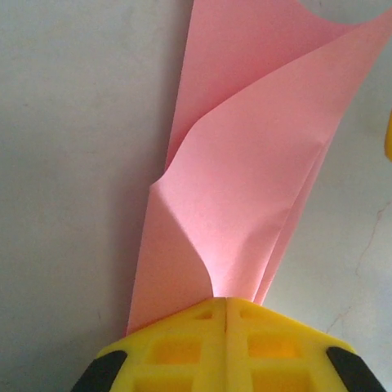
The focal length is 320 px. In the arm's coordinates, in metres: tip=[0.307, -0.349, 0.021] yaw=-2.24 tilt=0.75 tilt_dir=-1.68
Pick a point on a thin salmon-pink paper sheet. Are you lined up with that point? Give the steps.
Thin salmon-pink paper sheet: at (237, 180)
Going straight down, the gripper lands at: (219, 311)
Gap right in the image ~ 0.006 m
Gap up in the image ~ 0.039 m
Image right, in the arm's axes = (cos(yaw), sin(yaw)) = (cos(-2.24), sin(-2.24)) = (-0.620, -0.784)
Image up, in the arm's axes = (-sin(yaw), cos(yaw)) = (0.784, -0.620)
Move = gap right * image right + gap up * image up = 0.006 * (-0.620, -0.784) + 0.039 * (0.784, -0.620) = (0.027, -0.029) m
Target = tip + move = (0.307, -0.349) + (0.027, -0.029) = (0.334, -0.378) m
Length of the move = sqrt(0.027**2 + (-0.029)**2) = 0.040 m
Lined up (within 0.02 m)? 0.040 >= 0.02, so no
